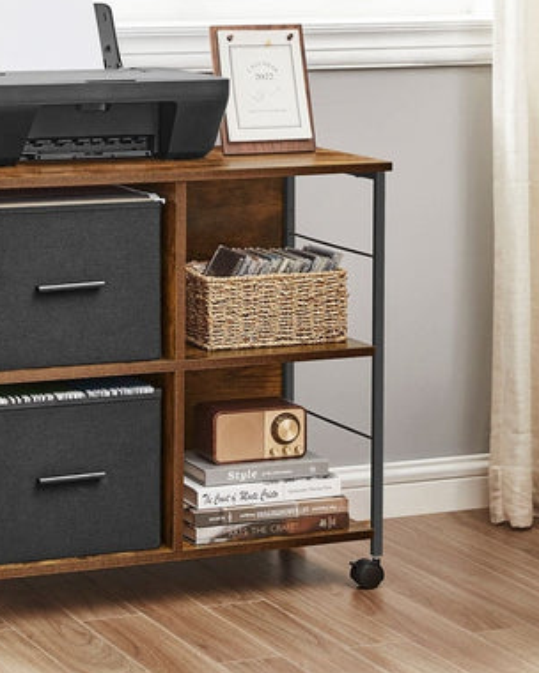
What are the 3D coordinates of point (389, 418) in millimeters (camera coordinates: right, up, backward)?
(243, -167, -5809)

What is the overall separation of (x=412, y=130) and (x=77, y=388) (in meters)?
1.14

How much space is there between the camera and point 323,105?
18.4 feet

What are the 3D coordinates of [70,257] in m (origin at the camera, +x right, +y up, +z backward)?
(-0.33, 0.13, -4.75)

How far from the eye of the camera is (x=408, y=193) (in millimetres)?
5749

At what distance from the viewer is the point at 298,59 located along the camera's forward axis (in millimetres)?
5261

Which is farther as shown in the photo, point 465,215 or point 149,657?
point 465,215

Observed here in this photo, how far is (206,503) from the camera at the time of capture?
4.96 m

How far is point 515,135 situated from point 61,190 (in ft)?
3.45

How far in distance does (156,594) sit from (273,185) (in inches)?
34.9

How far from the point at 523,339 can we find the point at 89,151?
3.88 ft

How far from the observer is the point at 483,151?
19.1ft

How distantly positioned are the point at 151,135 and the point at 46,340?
0.42m

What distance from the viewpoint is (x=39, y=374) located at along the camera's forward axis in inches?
186

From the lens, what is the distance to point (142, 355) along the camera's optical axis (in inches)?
192

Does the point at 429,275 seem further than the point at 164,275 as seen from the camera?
Yes

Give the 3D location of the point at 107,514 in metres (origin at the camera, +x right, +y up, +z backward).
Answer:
(-0.28, -0.30, -4.87)

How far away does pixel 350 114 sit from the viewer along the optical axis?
564cm

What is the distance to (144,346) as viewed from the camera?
4.87 metres

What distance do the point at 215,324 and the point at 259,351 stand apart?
10 cm

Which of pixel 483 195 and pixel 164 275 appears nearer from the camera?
pixel 164 275
